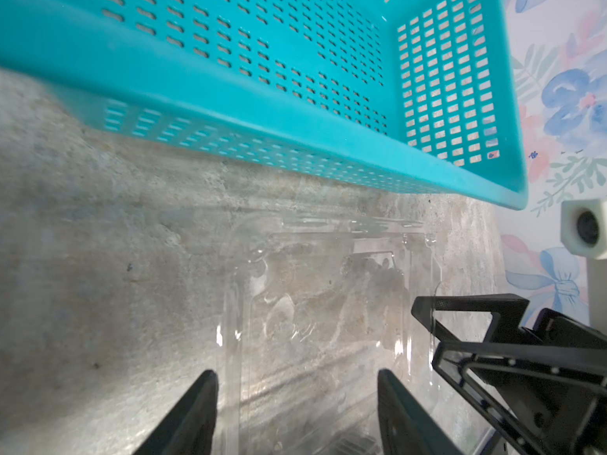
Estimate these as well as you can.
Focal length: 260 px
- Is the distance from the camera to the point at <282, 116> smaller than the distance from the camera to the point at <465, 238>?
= yes
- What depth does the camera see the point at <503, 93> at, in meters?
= 0.239
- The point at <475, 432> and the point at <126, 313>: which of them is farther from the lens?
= point at <475, 432>
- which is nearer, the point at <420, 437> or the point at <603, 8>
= point at <420, 437>
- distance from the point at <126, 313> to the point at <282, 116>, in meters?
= 0.122
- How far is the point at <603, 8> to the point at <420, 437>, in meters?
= 0.703
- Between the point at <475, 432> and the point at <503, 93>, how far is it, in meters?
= 0.386
